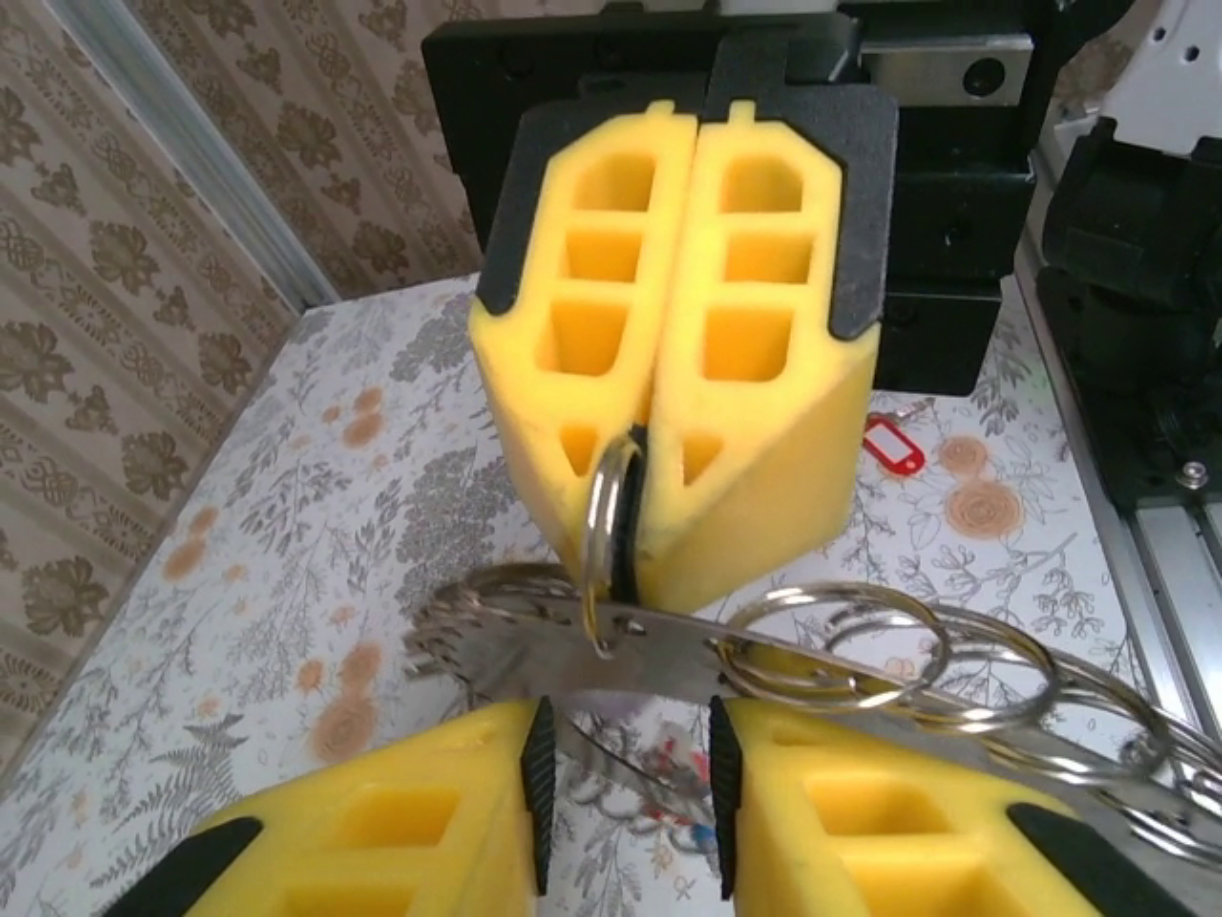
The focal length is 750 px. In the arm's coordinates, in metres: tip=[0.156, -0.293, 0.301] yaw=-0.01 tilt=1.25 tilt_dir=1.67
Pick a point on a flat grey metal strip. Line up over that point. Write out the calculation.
Flat grey metal strip: at (629, 660)
Where the gripper would land: below the image
Offset right in the image: about 0.003 m
Offset up in the image: about 0.005 m
Image right, in the arm's axes = (cos(yaw), sin(yaw)) = (cos(-0.01), sin(-0.01)) = (1.000, -0.010)
Image up, in the arm's axes = (-sin(yaw), cos(yaw)) = (0.010, 1.000)
Move = offset right * image right + offset up * image up = 0.003 * (1.000, -0.010) + 0.005 * (0.010, 1.000) = (0.003, 0.005) m
Target = tip + move = (0.156, -0.293) + (0.003, 0.005) = (0.159, -0.288) m
Length of the move = sqrt(0.003^2 + 0.005^2) = 0.006 m
Lined up already (within 0.02 m)? 0.006 < 0.02, so yes
